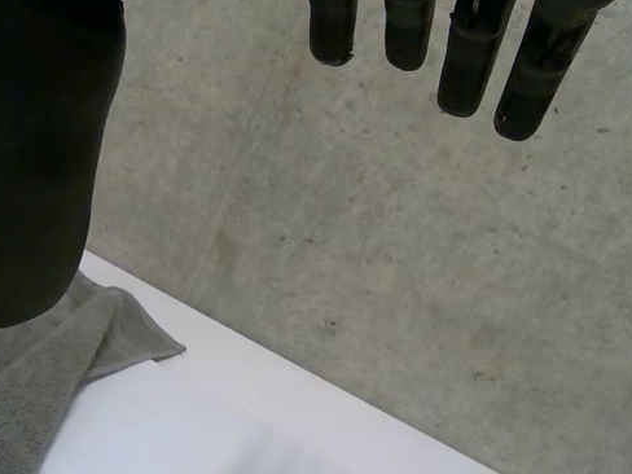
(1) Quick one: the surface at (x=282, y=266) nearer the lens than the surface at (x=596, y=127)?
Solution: Nope
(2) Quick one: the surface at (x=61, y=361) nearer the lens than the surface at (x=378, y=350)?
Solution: Yep
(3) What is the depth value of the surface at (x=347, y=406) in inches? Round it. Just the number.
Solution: 27
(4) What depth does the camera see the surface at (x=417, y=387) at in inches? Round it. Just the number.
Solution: 27
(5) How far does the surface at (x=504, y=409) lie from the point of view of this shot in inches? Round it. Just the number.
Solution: 26
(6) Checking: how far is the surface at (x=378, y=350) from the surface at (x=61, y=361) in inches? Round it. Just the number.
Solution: 15
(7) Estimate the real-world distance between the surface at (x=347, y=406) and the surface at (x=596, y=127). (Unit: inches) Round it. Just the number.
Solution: 18
